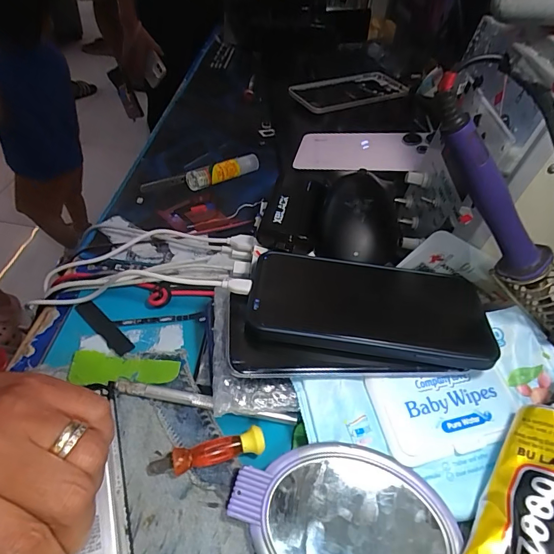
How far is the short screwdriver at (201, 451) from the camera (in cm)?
23.5
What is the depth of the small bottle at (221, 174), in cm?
44.6
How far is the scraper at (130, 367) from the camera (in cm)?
27.0
